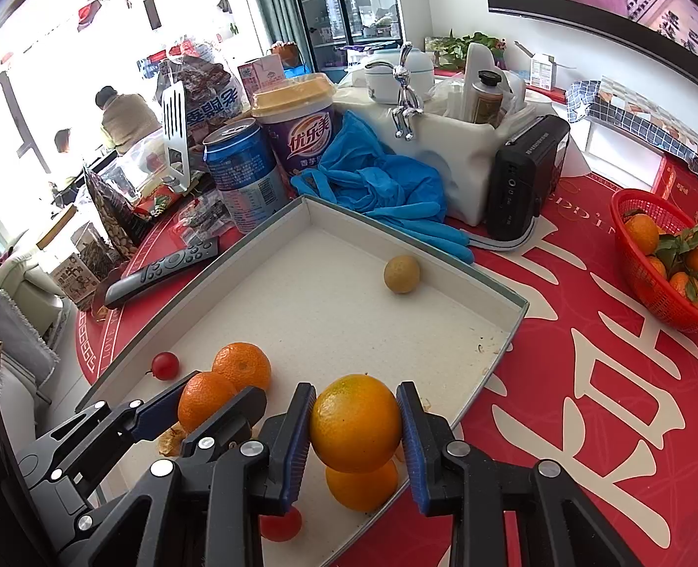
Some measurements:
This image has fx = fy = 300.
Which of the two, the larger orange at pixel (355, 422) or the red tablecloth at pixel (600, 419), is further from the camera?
the red tablecloth

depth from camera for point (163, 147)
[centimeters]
approximately 41.0 centimeters

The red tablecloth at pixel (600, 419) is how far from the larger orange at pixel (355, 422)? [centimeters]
approximately 16.6 centimeters

